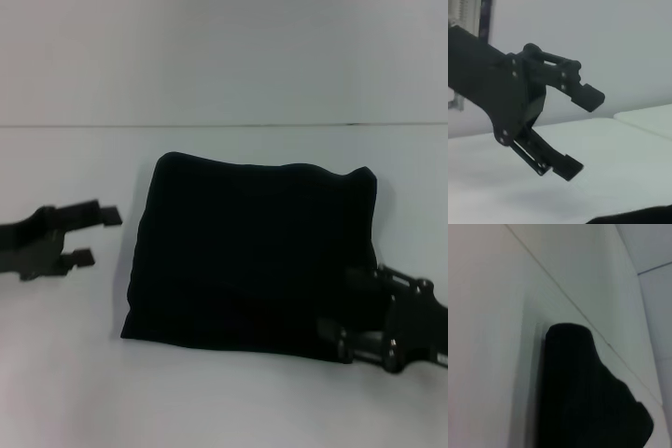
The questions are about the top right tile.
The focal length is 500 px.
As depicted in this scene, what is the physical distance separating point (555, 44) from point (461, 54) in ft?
1.344

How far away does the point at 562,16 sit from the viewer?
847 millimetres

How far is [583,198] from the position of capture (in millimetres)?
518

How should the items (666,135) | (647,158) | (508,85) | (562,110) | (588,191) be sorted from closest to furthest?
(508,85)
(588,191)
(647,158)
(666,135)
(562,110)

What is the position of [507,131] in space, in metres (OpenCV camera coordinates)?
(-0.046, 0.017, 0.454)

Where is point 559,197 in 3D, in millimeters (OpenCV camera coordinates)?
(0, 90, 529)

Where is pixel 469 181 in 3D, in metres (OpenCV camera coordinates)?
(-0.102, 0.080, 0.591)

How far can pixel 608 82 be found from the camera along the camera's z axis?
0.907m

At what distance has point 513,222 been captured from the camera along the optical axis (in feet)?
1.556

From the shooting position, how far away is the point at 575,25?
2.821 feet

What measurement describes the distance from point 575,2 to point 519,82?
45.1 centimetres

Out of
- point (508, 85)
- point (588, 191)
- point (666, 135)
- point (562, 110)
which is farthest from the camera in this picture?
point (562, 110)

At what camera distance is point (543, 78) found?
432mm

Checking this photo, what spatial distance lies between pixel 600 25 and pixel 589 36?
0.030m

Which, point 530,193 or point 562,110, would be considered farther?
point 562,110

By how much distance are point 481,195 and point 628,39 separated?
18.48 inches

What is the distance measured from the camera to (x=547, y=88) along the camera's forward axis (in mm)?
863

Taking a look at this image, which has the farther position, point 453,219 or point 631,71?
point 631,71

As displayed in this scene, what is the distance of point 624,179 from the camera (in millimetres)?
567

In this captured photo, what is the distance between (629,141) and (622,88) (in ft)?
0.723

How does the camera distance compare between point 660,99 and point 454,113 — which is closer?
point 454,113

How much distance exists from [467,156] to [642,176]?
245 millimetres

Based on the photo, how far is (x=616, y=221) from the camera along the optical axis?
0.452 metres
